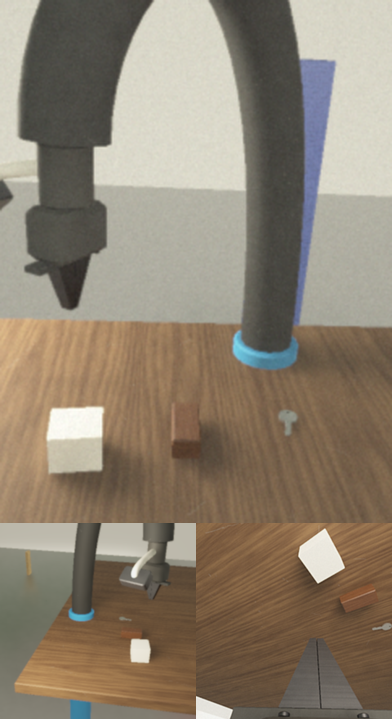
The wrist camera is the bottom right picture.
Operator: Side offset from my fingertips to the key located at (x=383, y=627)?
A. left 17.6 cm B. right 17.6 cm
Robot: B
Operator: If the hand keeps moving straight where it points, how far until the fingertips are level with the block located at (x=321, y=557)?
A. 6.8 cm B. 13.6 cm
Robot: B
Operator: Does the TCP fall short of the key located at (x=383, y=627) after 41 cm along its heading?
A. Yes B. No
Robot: B
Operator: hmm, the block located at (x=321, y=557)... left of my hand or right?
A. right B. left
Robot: A
